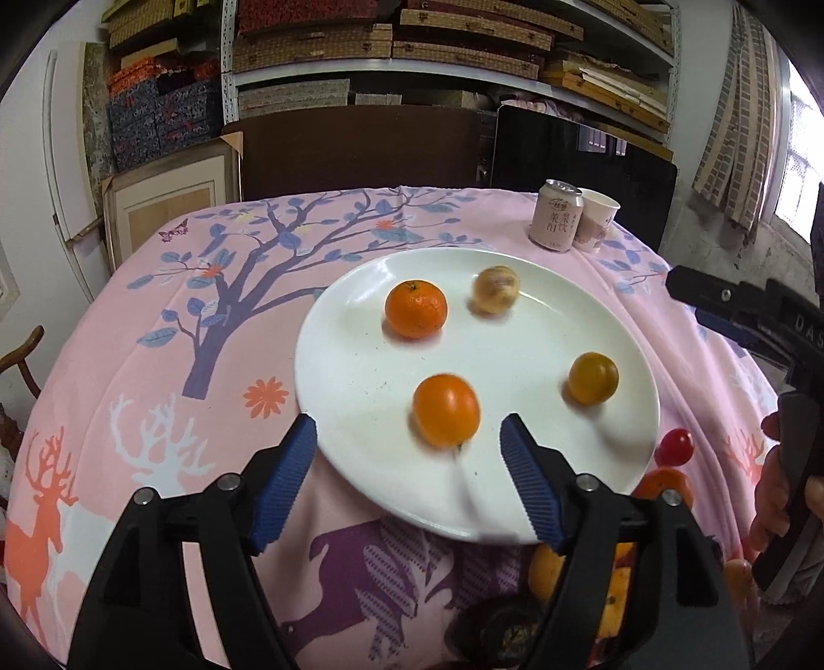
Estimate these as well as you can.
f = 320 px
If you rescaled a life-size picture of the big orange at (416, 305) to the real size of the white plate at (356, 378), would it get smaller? No.
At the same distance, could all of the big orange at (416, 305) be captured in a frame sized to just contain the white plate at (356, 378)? Yes.
